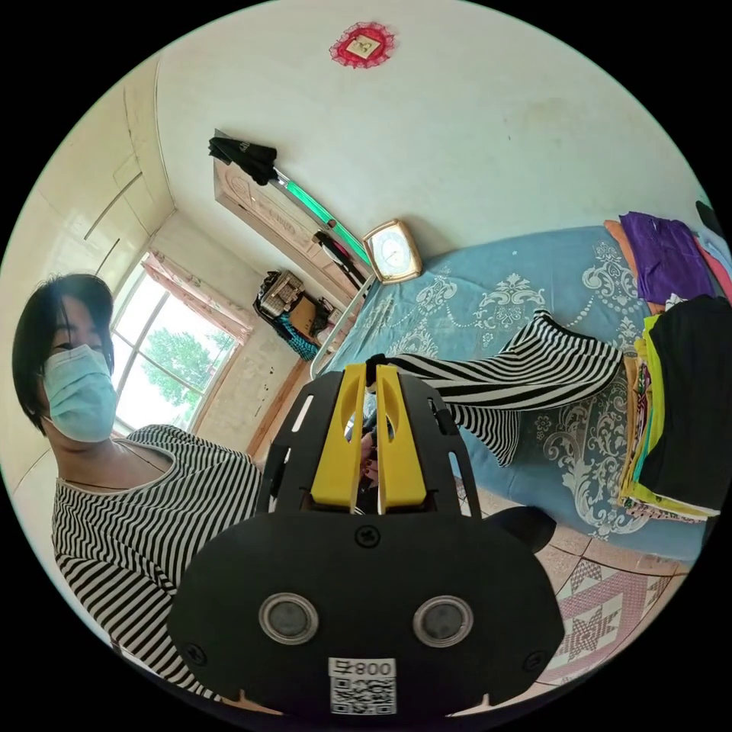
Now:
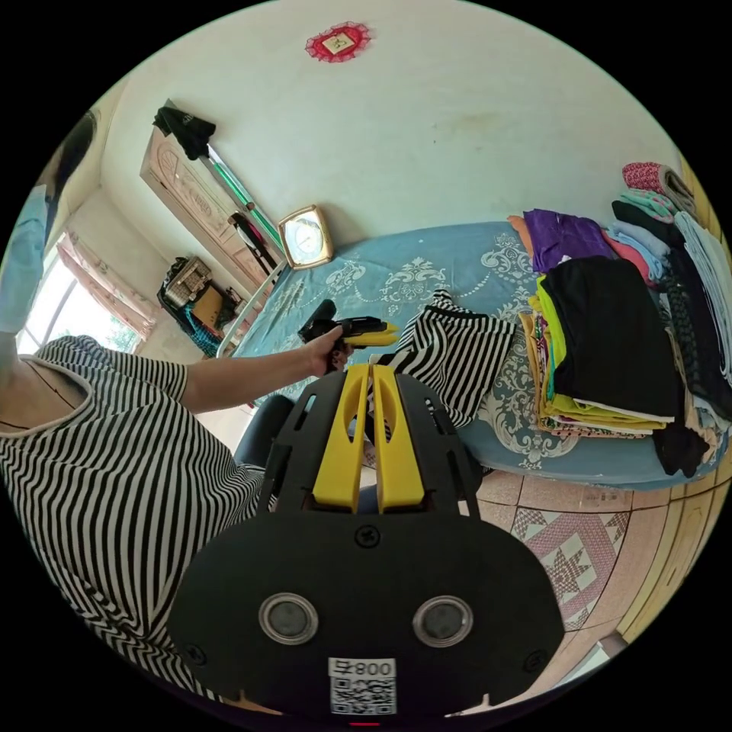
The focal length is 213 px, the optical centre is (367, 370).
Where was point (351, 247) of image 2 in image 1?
[441, 260]
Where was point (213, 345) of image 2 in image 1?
[310, 349]
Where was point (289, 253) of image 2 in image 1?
[377, 268]
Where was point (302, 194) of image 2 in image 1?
[382, 208]
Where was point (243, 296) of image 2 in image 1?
[336, 305]
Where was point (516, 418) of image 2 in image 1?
[599, 489]
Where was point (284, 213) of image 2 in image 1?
[367, 229]
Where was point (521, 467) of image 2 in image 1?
[589, 536]
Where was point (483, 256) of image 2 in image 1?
[584, 274]
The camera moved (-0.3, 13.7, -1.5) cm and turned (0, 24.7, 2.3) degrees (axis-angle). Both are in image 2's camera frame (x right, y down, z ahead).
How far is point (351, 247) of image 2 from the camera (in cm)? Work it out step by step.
Same point in image 1: (441, 260)
Lens distortion: too large to triangulate
Depth ≈ 147.9 cm
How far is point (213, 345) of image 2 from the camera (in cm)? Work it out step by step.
Same point in image 1: (310, 349)
Lens distortion: too large to triangulate
Depth ≈ 295.0 cm
